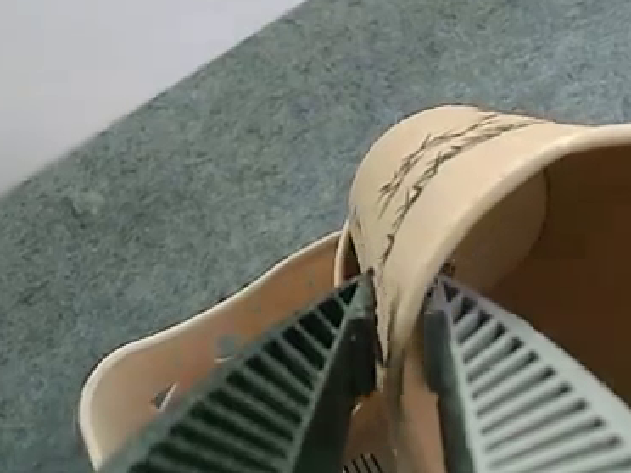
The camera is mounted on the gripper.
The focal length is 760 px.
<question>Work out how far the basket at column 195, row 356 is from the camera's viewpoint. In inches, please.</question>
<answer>9.0</answer>
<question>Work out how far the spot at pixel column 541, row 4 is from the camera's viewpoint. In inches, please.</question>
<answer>18.1</answer>
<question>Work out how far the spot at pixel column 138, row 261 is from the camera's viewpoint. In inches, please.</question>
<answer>16.6</answer>
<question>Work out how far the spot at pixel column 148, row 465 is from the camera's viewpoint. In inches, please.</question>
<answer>3.6</answer>
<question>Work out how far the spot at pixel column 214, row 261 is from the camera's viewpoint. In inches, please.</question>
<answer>16.2</answer>
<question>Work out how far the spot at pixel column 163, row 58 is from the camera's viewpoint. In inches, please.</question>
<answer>18.4</answer>
